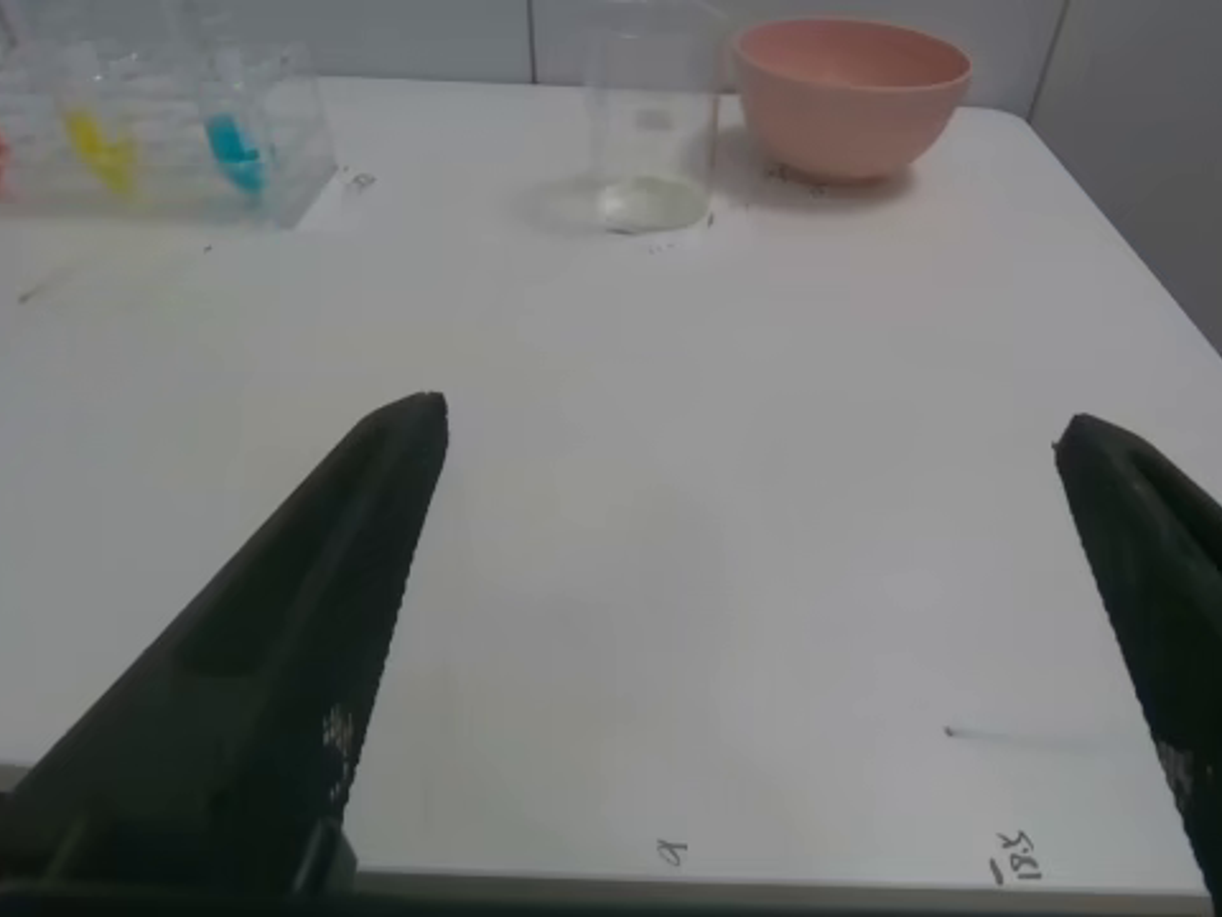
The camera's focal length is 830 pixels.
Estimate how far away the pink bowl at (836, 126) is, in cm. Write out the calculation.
Actual span ≈ 12.7 cm
Edges: (742, 100), (961, 100)
Span in the image = 961 − 742 = 219 px
Distance = focal length × actual span ÷ span in the image = 830 × 12.7 ÷ 219 = 48.1 cm
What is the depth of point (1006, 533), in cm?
30.8
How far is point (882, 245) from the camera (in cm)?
47.0
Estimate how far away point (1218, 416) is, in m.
0.37
